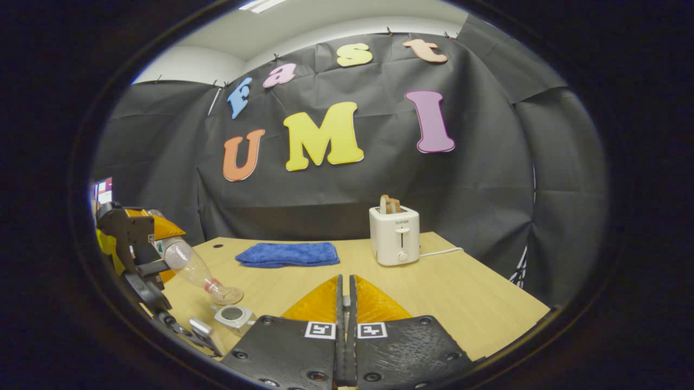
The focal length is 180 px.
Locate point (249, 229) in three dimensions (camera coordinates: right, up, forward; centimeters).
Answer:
(-53.5, -19.1, 81.5)

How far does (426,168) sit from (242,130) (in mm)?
1025

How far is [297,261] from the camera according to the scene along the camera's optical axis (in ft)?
1.665

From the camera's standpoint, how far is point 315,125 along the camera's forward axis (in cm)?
72.4

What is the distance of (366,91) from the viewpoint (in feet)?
2.152

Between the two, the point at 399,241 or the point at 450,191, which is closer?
the point at 399,241

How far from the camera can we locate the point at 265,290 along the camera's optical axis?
346 mm

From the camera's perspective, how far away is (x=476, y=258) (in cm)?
55.9

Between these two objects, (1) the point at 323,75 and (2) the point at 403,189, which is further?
(1) the point at 323,75

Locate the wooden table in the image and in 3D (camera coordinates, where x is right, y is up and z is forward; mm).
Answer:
[466, 292], at (244, -221, 247)

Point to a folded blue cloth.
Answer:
[287,253]

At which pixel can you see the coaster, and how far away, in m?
(226, 295), 0.271 m

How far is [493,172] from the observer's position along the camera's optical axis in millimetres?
510

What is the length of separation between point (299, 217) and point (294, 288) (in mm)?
416

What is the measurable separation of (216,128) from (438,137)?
1359 millimetres

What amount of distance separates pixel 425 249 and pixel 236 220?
36.98 inches

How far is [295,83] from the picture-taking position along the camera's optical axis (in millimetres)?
754

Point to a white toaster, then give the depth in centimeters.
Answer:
(394, 241), 43.1 centimeters

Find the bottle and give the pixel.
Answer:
[187, 264]

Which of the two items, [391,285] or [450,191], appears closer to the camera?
[391,285]

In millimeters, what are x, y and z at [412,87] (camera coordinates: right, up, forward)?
(283, 560, 585)

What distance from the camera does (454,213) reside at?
594 millimetres
